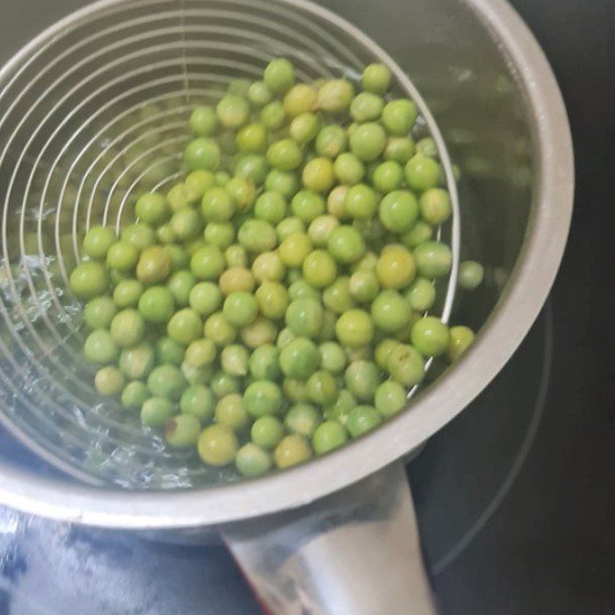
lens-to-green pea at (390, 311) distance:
10.8 in
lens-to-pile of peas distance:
11.6 in
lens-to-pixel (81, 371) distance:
11.4 in
